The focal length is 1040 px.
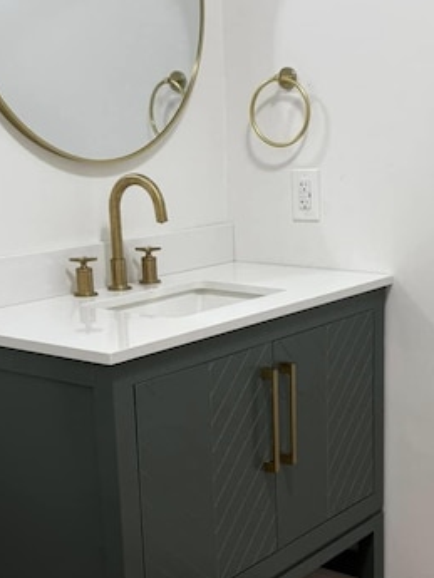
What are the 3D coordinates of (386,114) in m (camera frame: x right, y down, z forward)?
(0.37, -0.38, 2.29)

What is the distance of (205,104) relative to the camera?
252cm

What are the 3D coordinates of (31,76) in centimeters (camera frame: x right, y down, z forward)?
(-36, -41, 209)

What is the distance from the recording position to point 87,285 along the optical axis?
2.18 m

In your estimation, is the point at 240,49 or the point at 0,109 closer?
the point at 0,109

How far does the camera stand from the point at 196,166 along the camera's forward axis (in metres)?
2.51

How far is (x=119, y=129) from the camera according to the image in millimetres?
2288

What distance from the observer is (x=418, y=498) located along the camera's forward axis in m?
2.36

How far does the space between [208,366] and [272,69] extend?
2.93 feet

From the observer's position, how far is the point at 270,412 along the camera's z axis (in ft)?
6.67

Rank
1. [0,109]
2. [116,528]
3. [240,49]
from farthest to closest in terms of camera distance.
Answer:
[240,49] → [0,109] → [116,528]

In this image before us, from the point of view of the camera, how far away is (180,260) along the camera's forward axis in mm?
2452

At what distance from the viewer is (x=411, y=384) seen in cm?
233

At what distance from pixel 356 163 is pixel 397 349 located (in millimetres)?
430

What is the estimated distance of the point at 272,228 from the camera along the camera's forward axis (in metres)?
2.52

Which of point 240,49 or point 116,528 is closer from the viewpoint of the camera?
point 116,528

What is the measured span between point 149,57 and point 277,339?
727mm

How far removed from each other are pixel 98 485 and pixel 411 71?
112cm

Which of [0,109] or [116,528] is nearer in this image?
[116,528]

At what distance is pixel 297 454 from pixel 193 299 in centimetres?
45

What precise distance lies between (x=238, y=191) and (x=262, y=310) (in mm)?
687

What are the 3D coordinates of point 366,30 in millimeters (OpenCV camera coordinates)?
(325, -557, 2291)

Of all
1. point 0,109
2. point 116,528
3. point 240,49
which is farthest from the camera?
point 240,49
